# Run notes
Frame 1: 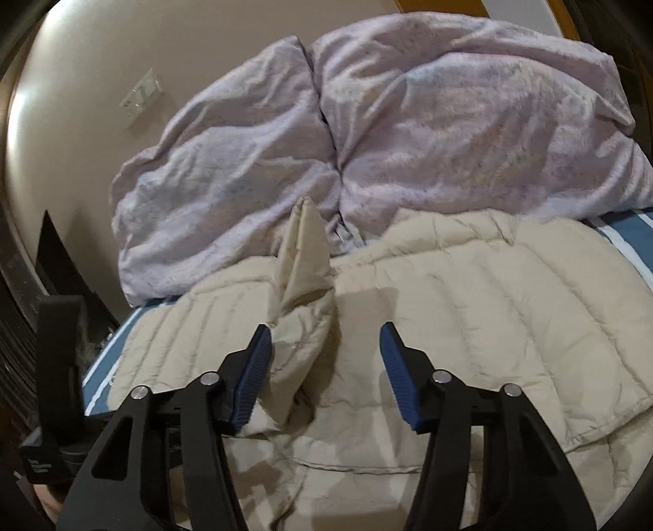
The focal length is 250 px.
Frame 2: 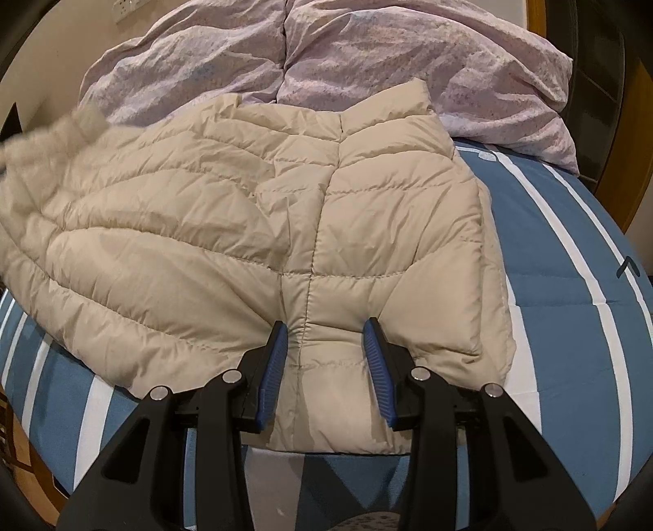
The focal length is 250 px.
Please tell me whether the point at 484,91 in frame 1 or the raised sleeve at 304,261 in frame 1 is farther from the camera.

The point at 484,91 in frame 1.

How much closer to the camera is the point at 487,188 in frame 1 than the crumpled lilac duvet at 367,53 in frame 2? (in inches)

1.6 inches.

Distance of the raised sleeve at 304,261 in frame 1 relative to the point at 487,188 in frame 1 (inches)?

9.4 inches.

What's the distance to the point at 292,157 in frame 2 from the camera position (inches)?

6.4 inches.

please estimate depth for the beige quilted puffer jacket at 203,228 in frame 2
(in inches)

4.6 inches.

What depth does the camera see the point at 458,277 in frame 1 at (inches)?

8.1 inches.

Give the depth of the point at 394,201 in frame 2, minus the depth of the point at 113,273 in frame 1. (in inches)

-25.7 inches.

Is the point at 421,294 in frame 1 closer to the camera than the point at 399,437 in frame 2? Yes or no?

No.

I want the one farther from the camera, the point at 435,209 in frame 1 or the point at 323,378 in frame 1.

The point at 435,209 in frame 1.

